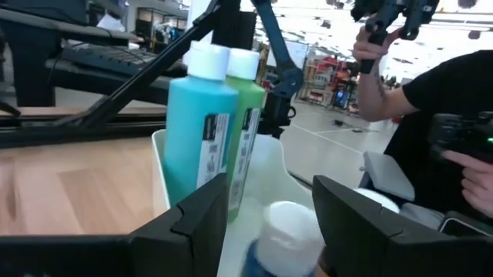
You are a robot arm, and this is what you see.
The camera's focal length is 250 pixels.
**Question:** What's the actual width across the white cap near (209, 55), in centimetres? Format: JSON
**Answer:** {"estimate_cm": 2.5}

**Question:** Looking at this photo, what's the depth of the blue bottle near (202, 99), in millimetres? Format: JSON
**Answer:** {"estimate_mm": 159}

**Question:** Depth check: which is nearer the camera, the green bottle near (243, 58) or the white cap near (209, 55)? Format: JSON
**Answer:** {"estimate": "white cap"}

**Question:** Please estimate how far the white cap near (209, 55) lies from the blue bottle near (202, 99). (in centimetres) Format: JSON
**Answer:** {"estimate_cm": 2.9}

